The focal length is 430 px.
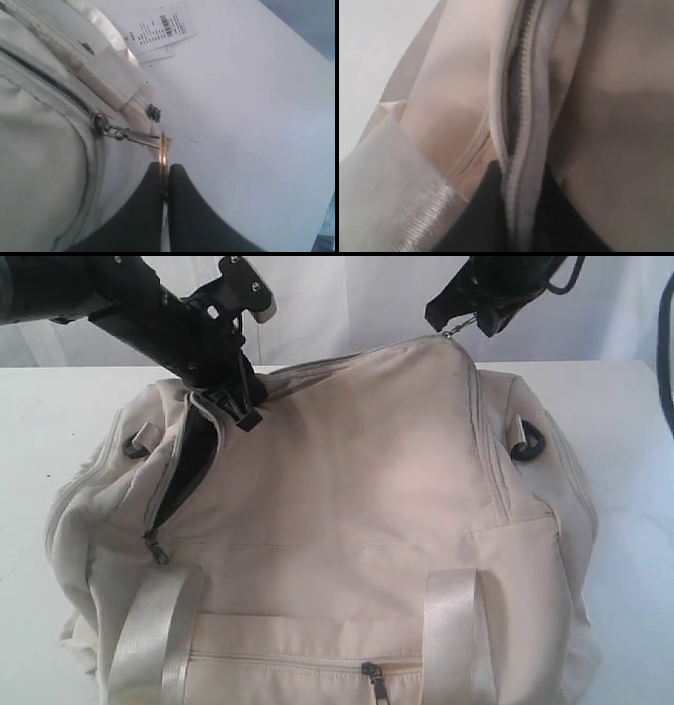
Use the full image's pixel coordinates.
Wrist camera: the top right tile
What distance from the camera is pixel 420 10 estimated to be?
298 millimetres

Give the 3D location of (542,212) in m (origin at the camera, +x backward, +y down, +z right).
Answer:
(-0.090, 0.017, 0.007)

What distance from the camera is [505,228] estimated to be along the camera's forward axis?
88 mm

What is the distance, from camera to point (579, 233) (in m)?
0.083

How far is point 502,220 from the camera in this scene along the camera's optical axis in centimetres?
8.9

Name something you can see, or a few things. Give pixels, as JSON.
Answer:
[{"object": "zipper tape", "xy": [517, 151]}, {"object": "webbing handle", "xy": [385, 198]}]

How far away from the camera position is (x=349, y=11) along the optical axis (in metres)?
0.314

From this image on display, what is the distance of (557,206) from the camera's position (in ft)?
0.305

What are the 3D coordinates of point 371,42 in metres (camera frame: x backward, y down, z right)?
(-0.303, -0.059, -0.096)

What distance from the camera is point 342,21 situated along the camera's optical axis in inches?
12.42

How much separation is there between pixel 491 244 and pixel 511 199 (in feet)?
0.062

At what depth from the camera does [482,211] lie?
0.091m
